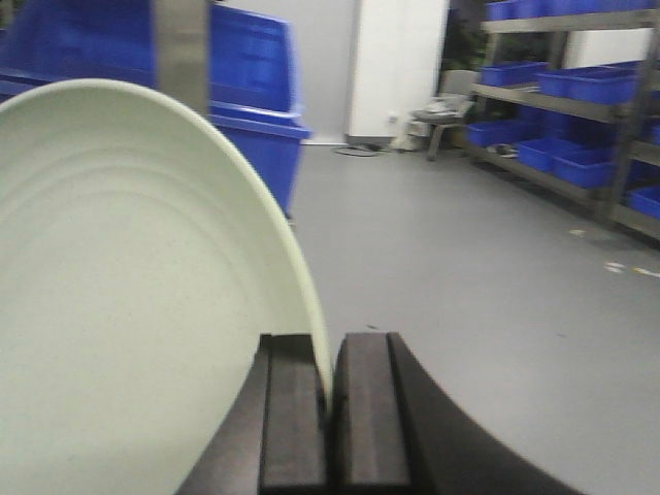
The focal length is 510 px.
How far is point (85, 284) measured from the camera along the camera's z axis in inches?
6.61

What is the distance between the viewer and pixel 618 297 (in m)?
2.08

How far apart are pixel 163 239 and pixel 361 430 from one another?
3.82 inches

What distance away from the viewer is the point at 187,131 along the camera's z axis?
5.54 inches

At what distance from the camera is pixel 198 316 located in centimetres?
15.6

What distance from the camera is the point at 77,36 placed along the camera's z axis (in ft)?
3.06

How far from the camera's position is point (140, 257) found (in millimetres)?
161

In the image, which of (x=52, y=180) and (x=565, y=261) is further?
(x=565, y=261)

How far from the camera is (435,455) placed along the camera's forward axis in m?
0.07

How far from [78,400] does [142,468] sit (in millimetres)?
32

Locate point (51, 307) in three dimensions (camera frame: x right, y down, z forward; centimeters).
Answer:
(-9.3, 2.6, 17.1)

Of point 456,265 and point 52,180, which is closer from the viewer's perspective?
point 52,180

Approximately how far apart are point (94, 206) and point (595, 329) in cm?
200.6

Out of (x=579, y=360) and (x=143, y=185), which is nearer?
(x=143, y=185)

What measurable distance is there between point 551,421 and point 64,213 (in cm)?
151.0

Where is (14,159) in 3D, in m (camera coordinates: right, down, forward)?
(-0.100, -0.023, 0.164)

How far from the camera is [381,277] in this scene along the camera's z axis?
7.280ft
